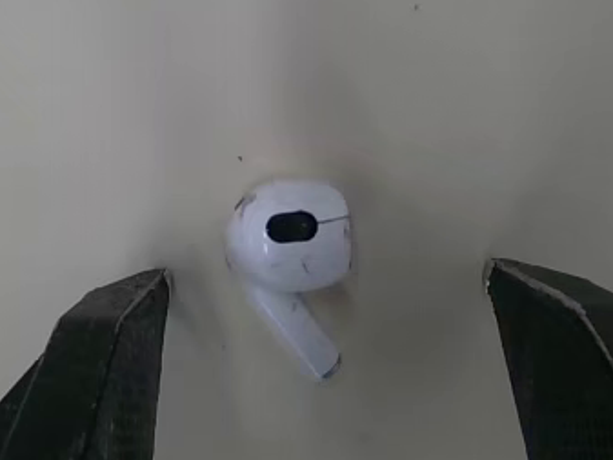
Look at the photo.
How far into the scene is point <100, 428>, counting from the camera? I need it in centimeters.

6.6

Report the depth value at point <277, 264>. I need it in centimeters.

9.6

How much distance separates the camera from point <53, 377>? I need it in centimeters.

6.8

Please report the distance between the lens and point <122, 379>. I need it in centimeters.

7.5

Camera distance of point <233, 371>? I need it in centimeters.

10.8

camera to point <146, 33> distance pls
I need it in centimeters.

9.9

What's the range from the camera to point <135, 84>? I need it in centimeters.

10.0

